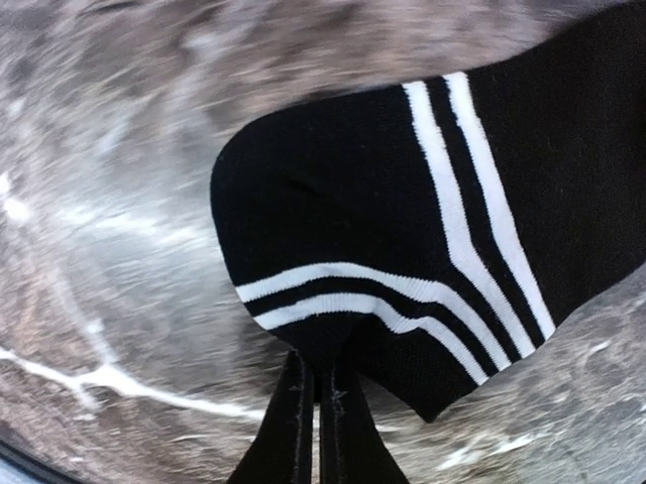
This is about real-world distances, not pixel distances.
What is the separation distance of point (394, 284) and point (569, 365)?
0.083 metres

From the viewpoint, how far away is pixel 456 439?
0.110m

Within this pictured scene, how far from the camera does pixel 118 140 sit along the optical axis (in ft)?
0.239

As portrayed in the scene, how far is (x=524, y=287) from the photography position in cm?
8.1

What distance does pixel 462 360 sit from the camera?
0.299 ft

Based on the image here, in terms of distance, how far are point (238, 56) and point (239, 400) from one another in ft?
0.323

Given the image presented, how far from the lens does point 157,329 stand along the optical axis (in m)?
0.093

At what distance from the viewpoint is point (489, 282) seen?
8.1 centimetres

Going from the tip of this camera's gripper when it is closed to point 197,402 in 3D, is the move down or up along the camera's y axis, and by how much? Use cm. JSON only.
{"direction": "down", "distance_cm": 2.4}

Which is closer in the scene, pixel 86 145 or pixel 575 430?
pixel 86 145

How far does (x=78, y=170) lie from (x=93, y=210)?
0.011 metres

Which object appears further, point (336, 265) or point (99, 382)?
point (99, 382)

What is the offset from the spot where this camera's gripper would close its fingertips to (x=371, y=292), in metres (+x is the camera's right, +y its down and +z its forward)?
(0.013, -0.018, 0.003)

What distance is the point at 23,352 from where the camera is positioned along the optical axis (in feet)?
0.334

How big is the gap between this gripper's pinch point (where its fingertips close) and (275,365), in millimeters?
20

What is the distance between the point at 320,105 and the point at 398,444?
11.5cm

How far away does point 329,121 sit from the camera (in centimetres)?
7.1

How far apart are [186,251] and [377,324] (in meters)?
0.052

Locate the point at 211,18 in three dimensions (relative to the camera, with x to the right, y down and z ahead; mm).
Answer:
(-22, -49, 63)

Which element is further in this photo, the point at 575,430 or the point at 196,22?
the point at 575,430

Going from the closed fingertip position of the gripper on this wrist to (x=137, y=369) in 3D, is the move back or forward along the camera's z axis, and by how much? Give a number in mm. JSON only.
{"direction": "forward", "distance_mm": 19}

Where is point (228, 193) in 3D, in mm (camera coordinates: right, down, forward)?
(-19, -11, 77)

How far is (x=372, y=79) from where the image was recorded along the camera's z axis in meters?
0.067

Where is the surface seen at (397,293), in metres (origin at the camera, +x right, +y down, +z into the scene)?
(0.021, 0.013, 0.083)

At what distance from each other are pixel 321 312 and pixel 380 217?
0.028 meters
